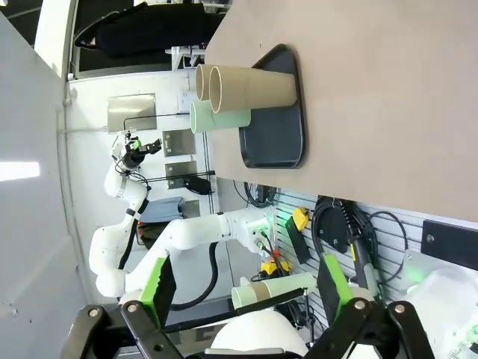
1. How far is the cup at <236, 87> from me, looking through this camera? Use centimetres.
44.3 cm.
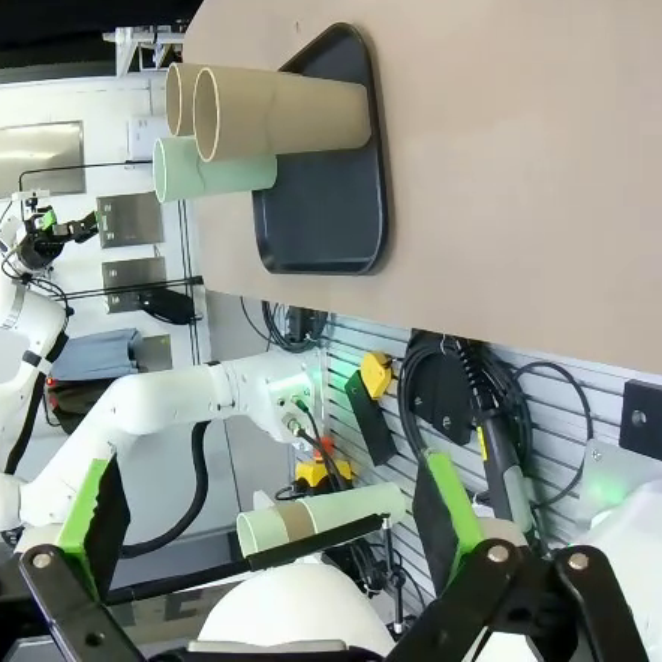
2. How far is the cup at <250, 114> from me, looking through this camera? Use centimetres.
43.7 cm.
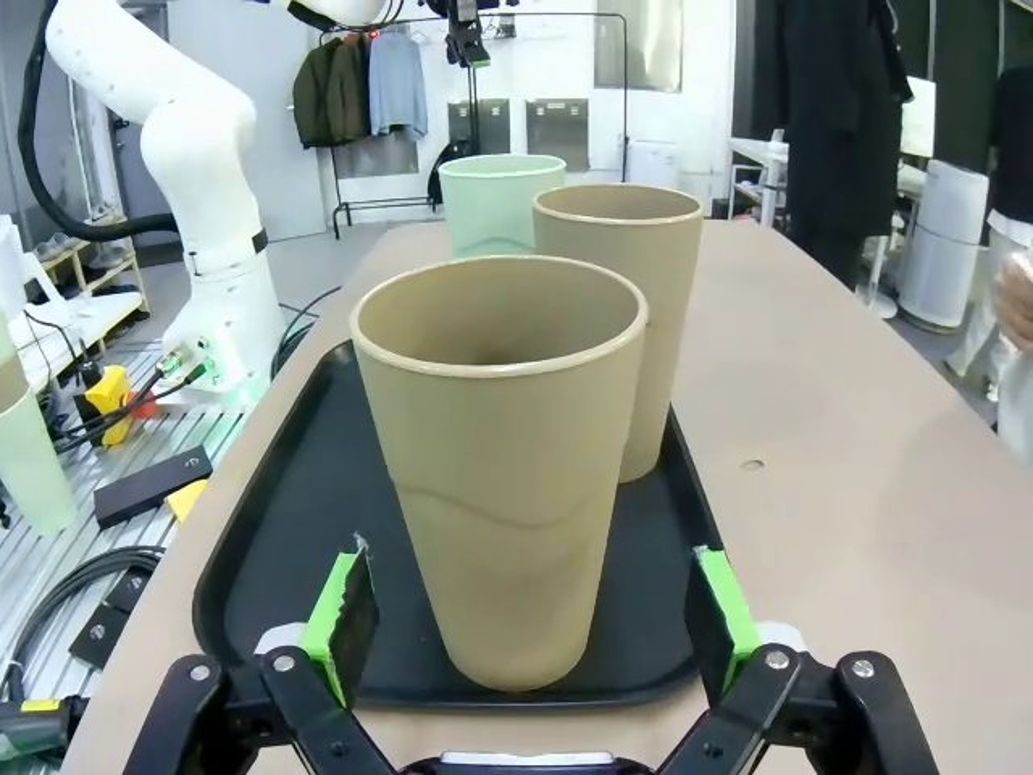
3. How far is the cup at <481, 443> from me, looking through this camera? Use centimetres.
14.4 cm.
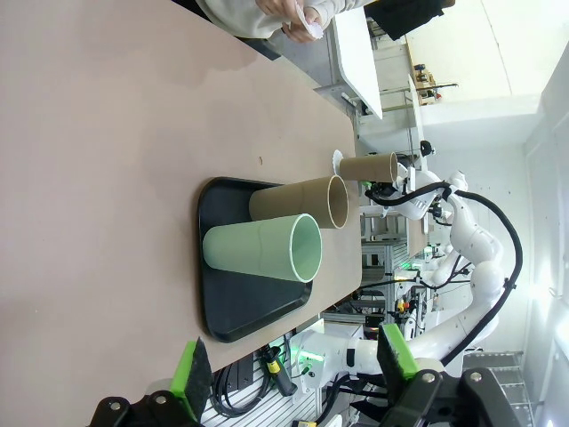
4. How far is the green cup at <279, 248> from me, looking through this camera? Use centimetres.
37.8 cm.
